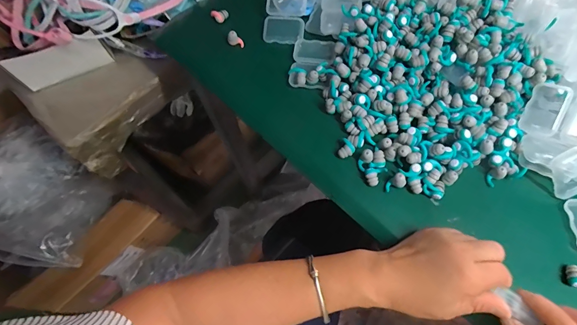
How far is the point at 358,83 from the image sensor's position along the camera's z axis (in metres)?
0.390

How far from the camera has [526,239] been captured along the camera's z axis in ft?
1.090

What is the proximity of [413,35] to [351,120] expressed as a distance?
13.1 centimetres

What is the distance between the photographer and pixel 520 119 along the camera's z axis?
1.160ft

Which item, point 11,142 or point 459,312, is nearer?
point 459,312

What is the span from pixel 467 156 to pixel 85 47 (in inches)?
21.38

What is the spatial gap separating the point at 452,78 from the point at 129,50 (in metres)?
0.489

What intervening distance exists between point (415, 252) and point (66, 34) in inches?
20.55

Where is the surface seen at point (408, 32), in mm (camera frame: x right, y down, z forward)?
(147, -158, 393)

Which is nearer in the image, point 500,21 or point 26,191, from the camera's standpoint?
point 500,21

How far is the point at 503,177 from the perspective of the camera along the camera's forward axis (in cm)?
34.7

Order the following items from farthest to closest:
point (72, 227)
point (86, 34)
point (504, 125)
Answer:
point (72, 227)
point (86, 34)
point (504, 125)

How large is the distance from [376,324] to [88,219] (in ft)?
2.352

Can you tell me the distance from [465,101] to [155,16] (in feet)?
1.521

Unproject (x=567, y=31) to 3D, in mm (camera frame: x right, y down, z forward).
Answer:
(314, -147, 351)

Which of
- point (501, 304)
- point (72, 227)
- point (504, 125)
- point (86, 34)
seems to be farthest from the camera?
point (72, 227)

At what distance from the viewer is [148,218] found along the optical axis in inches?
35.70

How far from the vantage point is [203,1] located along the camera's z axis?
1.706 ft

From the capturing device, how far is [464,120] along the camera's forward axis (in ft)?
1.158

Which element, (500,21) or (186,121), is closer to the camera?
(500,21)

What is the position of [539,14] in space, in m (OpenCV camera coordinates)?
(0.280, -0.164, 0.351)

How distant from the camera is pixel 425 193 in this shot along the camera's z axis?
348mm

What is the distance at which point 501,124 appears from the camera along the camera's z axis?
35.0cm
